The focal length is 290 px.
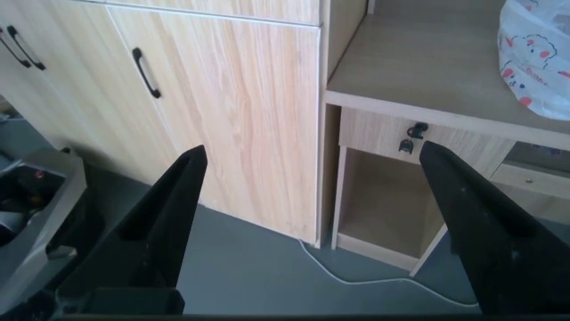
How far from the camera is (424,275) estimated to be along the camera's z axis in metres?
1.00

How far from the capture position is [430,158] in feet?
0.40

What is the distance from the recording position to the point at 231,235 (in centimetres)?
107.4

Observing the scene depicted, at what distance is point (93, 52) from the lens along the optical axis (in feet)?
2.15

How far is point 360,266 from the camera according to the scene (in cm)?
101.9

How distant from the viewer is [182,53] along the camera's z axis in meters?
0.56

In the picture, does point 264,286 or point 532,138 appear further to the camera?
point 264,286

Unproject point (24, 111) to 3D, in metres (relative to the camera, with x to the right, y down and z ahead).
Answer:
(-0.931, -0.208, 1.027)

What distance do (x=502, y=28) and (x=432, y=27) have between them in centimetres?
16.6

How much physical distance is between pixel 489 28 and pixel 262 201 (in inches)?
27.38

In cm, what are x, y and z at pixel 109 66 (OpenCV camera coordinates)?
(-41.1, -24.1, 67.1)

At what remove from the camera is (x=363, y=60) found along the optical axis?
0.57 m

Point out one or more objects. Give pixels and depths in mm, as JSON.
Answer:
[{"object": "wooden cabinet doors", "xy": [240, 116], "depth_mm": 640}]

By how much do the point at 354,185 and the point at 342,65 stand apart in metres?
0.57

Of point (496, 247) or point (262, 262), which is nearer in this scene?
point (496, 247)

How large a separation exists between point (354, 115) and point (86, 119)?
2.739 ft

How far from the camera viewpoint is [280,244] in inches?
41.50

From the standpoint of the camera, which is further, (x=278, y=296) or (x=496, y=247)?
(x=278, y=296)
